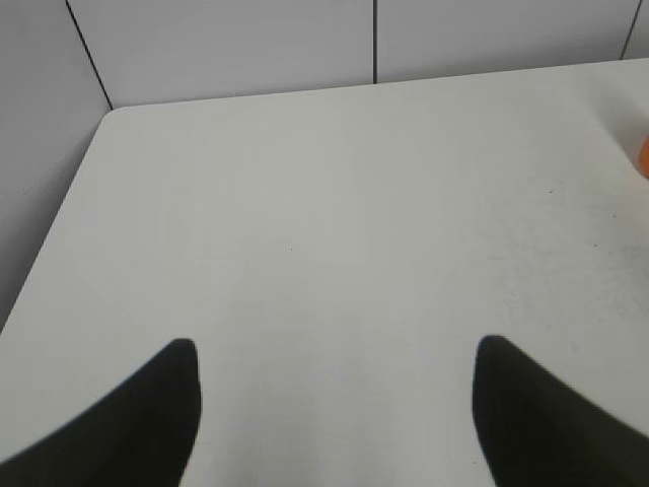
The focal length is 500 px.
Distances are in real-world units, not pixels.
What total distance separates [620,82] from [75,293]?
66.5cm

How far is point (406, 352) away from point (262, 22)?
1.438 ft

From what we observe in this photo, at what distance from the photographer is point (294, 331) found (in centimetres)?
38.1

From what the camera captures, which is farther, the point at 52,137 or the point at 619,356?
the point at 52,137

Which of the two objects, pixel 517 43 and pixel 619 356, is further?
pixel 517 43

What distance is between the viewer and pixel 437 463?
30.7cm

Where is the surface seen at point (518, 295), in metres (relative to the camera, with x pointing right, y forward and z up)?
(0.153, 0.401, -0.053)

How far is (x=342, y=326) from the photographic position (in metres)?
0.383

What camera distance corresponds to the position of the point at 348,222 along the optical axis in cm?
46.9

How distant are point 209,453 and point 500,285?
0.253 m

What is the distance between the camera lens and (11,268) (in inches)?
18.29

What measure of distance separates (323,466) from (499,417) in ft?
0.789

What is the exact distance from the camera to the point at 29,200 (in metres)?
0.497

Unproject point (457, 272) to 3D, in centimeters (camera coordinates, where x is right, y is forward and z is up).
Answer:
(11.0, 42.0, -3.6)

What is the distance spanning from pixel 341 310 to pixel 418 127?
28.5 cm

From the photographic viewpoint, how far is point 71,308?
1.319 feet

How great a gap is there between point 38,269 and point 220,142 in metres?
0.234

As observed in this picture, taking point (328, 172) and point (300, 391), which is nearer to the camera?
point (300, 391)

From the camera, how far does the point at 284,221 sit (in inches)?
18.62

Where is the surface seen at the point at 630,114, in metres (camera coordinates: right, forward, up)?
(0.351, 0.583, 0.134)

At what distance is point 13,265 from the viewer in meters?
0.468
